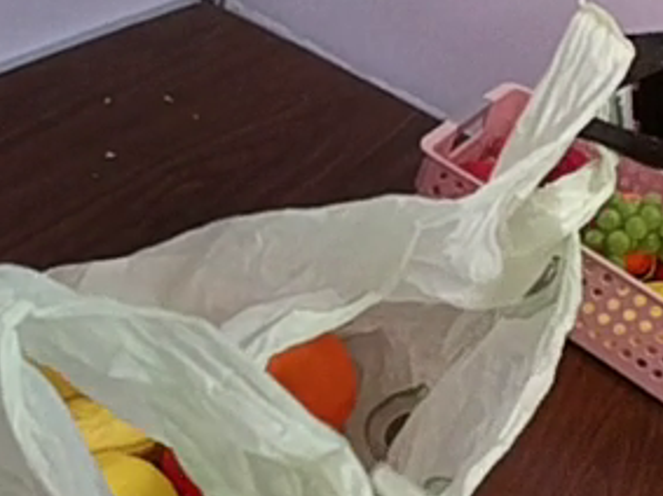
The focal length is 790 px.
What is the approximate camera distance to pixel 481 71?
84.8 centimetres

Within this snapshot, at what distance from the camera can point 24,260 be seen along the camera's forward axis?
0.51m

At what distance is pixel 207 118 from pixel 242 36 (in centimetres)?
19.3

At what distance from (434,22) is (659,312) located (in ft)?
1.45

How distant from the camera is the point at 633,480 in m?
0.51

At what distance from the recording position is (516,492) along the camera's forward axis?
1.567 feet

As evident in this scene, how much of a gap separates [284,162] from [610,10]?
36.8 cm

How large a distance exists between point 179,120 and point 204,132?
2.8 centimetres

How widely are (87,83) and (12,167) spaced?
0.15 meters

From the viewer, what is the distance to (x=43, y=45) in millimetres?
744

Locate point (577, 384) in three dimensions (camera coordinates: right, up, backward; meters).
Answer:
(0.185, -0.102, -0.569)

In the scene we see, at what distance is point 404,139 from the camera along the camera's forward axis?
2.535ft

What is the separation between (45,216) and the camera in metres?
0.55

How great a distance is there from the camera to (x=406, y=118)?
80.8 cm

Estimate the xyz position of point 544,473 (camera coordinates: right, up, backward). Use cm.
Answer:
(14.2, -14.8, -49.6)

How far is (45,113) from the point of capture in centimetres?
64.5

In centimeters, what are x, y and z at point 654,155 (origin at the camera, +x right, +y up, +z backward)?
(14.7, 4.1, -33.7)
